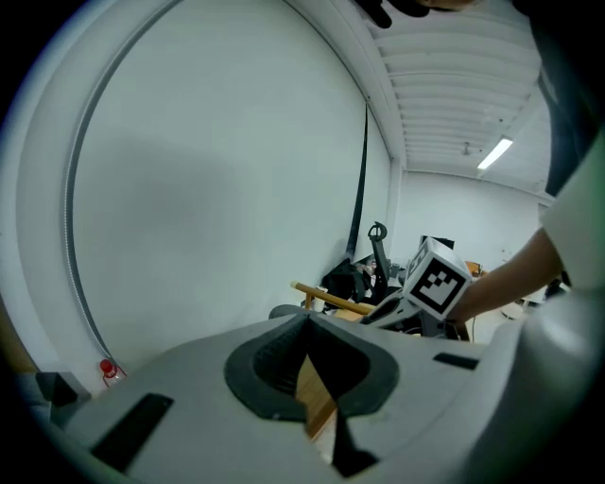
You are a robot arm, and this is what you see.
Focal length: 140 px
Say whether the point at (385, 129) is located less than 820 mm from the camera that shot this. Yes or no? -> no
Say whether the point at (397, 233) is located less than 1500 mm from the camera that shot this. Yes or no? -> no
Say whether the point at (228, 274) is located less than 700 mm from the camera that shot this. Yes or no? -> yes
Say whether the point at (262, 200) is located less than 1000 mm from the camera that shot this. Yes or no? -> yes
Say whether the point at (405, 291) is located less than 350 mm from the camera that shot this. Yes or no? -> yes
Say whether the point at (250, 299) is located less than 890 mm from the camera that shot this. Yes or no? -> yes
